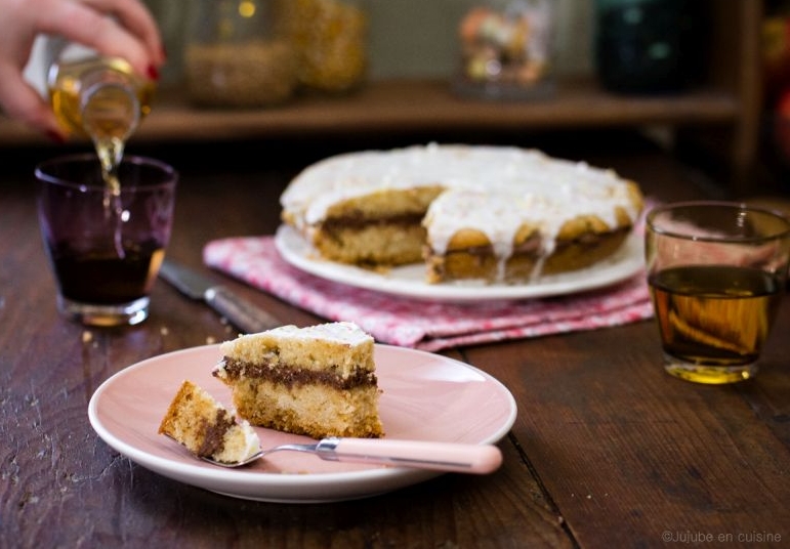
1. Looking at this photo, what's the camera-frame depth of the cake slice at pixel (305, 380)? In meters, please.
roughly 0.883 m
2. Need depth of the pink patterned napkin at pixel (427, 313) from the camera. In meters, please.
roughly 1.105 m
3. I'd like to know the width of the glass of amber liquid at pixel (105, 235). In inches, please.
roughly 2.8 in
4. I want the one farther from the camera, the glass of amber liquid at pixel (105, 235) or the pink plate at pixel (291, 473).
the glass of amber liquid
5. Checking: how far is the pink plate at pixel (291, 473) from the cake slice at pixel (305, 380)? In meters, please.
roughly 0.063 m
